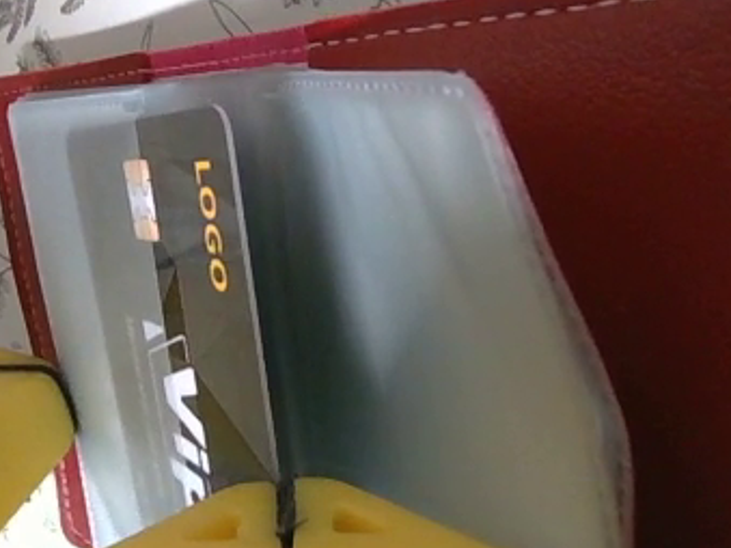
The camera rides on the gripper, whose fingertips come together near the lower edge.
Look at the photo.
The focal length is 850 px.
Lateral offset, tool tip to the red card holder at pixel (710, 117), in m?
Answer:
Right 0.037 meters.
